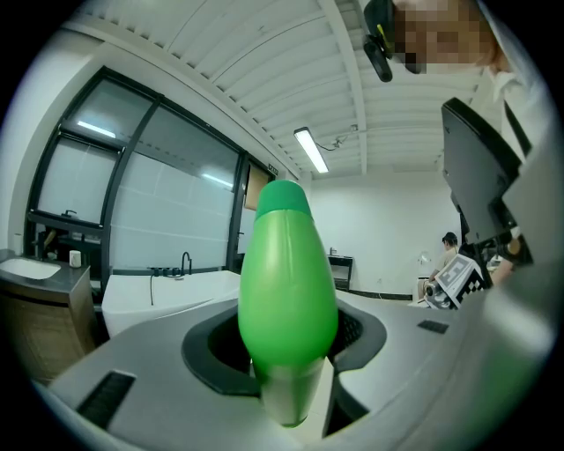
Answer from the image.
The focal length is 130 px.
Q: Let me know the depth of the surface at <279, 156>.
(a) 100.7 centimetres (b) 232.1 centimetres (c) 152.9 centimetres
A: b
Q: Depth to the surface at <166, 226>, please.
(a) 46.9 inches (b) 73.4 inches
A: a
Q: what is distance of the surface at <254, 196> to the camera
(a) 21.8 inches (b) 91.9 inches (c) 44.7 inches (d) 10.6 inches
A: b
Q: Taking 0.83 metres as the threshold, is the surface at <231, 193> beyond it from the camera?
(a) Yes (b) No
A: a
